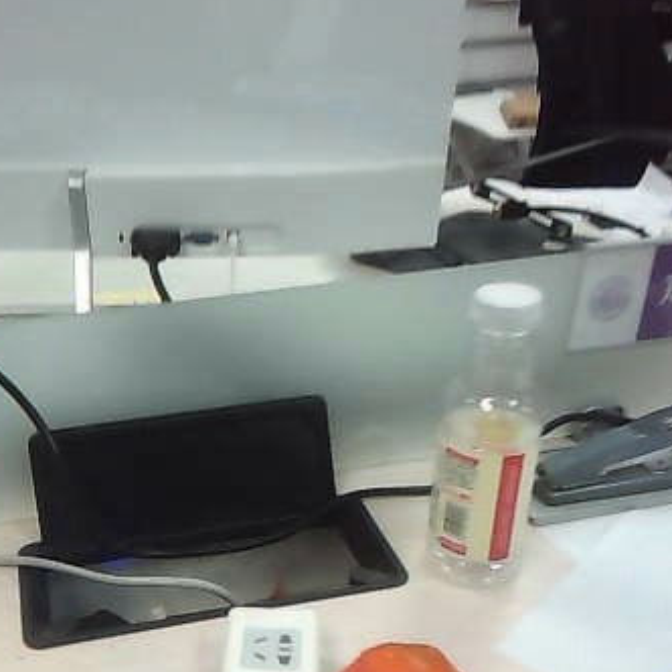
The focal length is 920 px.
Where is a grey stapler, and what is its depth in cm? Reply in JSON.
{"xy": [646, 462], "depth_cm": 71.6}
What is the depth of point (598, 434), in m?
0.765
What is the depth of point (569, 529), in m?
0.676
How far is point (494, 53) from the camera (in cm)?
420.9
